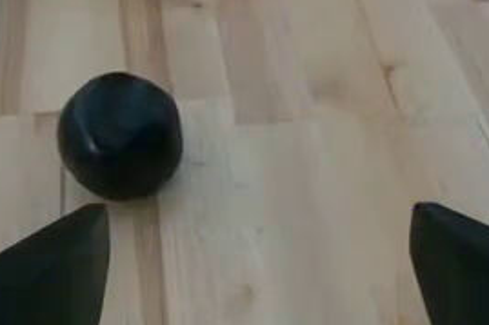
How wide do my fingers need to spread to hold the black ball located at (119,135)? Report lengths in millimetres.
The real-world width of the black ball located at (119,135) is close to 55 mm.
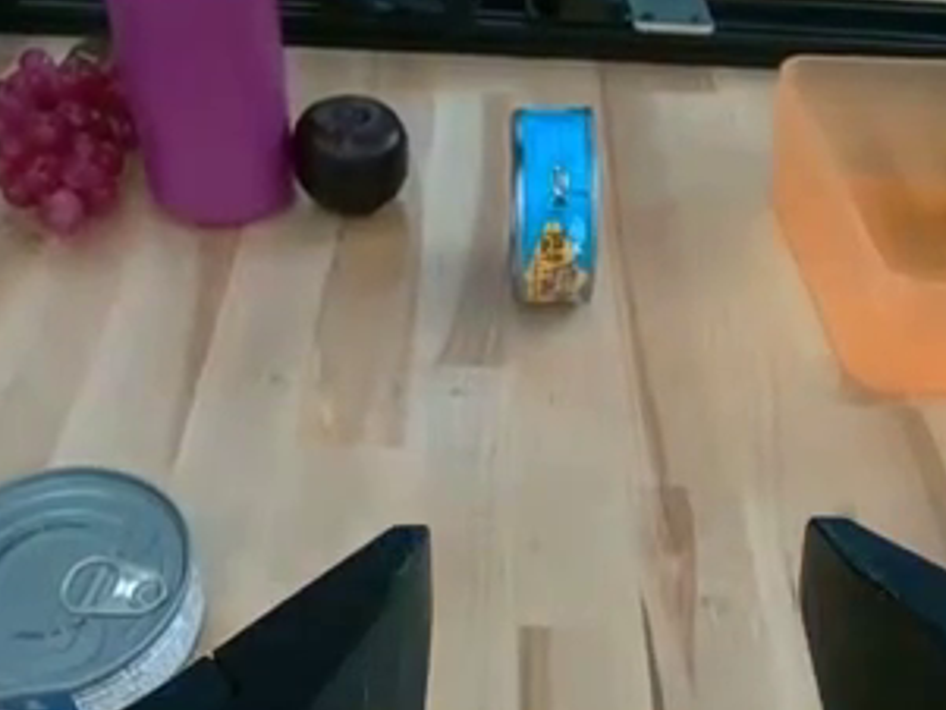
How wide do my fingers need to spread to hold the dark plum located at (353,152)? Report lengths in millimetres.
The real-world width of the dark plum located at (353,152) is close to 56 mm.
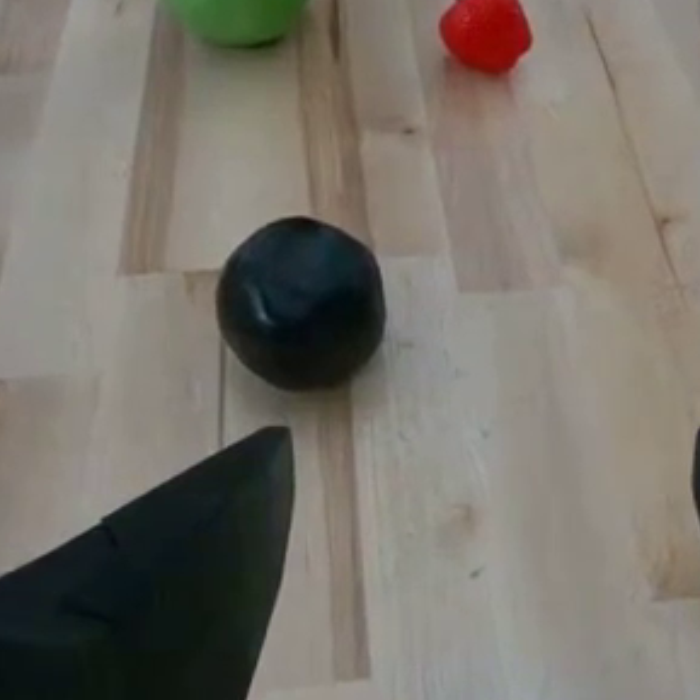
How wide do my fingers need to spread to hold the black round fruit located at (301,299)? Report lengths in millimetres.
The real-world width of the black round fruit located at (301,299) is close to 54 mm.
